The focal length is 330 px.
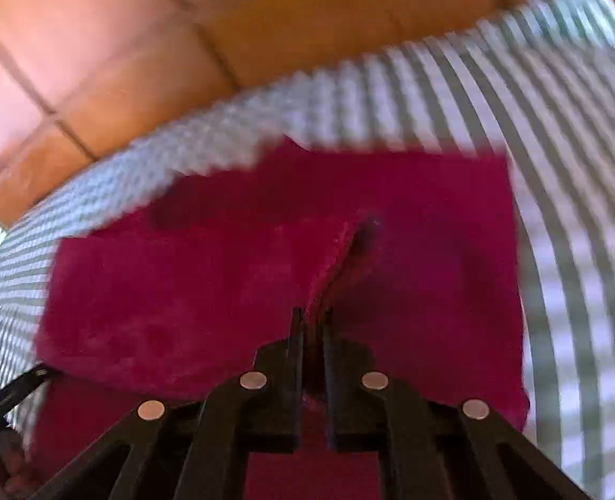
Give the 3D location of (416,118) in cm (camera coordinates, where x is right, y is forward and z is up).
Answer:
(9.7, 26.0, 11.6)

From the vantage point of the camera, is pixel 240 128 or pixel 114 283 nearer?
pixel 114 283

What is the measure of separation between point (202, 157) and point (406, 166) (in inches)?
9.55

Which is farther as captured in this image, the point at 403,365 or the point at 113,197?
the point at 113,197

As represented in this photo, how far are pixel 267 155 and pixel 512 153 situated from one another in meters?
0.210

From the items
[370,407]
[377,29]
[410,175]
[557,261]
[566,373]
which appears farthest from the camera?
[377,29]

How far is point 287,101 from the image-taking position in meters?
0.351

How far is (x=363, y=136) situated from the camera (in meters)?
0.271

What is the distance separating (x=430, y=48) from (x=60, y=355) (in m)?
0.505

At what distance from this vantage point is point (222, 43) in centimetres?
37.2

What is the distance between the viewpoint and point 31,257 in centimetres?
48.1

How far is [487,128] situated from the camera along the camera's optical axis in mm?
226

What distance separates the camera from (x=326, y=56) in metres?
0.379

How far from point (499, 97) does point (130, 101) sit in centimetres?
54.0

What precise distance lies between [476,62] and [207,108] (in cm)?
36.7

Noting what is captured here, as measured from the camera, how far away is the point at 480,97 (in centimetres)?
24.7

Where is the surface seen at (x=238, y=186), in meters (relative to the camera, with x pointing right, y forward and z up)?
(-0.059, 0.272, 0.055)

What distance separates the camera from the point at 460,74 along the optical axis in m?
0.273

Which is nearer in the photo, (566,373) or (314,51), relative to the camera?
(566,373)

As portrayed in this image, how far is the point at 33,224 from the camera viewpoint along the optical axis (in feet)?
1.903

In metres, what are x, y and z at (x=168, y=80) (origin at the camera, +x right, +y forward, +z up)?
(-0.217, 0.424, 0.261)

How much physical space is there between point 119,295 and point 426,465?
23.7 cm

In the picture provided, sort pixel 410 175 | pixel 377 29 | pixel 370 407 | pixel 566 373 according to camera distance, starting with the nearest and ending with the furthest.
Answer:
pixel 370 407 → pixel 566 373 → pixel 410 175 → pixel 377 29
